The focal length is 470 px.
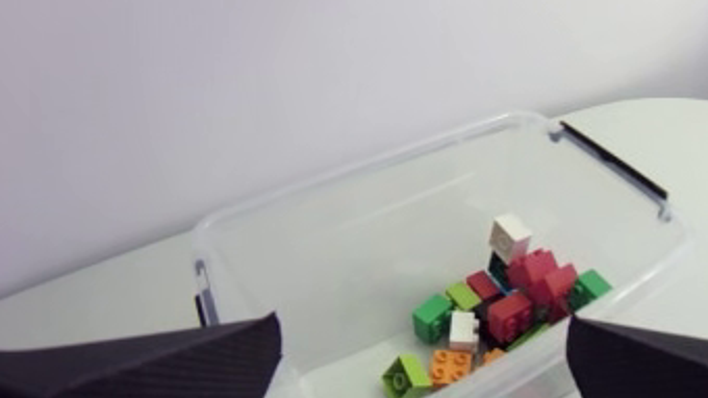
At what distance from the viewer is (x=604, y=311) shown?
207 mm

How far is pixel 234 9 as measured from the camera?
46.1cm

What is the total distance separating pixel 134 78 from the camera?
18.23 inches

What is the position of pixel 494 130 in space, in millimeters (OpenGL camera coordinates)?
(109, 55, -356)

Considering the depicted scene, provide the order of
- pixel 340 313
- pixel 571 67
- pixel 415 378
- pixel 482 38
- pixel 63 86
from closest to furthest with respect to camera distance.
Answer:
pixel 415 378, pixel 340 313, pixel 63 86, pixel 482 38, pixel 571 67

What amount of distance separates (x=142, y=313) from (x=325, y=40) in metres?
0.368

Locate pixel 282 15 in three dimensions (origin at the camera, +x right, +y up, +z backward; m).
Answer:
(-0.082, 0.198, -0.483)

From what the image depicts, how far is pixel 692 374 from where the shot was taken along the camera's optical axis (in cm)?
5.3

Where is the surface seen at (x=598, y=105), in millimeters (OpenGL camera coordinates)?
(402, 159, -698)

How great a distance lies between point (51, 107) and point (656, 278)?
0.570 metres

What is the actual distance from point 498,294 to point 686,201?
0.322 m

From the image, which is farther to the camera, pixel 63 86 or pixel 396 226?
pixel 63 86

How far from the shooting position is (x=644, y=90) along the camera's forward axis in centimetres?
74.6

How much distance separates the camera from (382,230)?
356 millimetres

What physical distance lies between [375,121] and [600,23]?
0.394m

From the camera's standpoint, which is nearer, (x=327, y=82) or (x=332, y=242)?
(x=332, y=242)

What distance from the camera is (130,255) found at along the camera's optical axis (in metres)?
0.559

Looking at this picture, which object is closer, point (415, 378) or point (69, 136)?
point (415, 378)

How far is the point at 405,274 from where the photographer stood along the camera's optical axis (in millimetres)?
387

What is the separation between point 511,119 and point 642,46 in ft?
1.766

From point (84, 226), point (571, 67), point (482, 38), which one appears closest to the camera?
point (84, 226)

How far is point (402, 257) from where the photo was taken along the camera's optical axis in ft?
1.239

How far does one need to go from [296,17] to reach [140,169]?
253 mm
